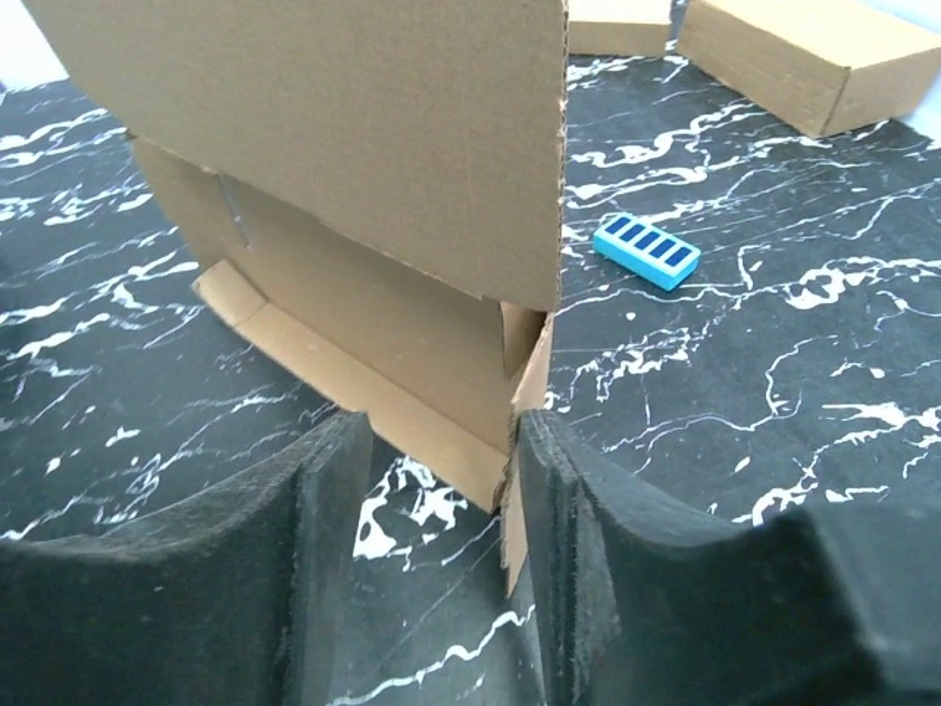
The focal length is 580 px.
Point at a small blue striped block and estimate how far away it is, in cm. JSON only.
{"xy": [638, 246], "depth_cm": 34.5}
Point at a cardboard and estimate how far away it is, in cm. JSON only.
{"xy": [834, 66], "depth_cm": 39.7}
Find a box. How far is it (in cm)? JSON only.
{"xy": [350, 158], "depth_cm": 15.5}
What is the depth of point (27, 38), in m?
0.59
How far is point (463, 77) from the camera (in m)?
0.11
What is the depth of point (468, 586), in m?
0.24
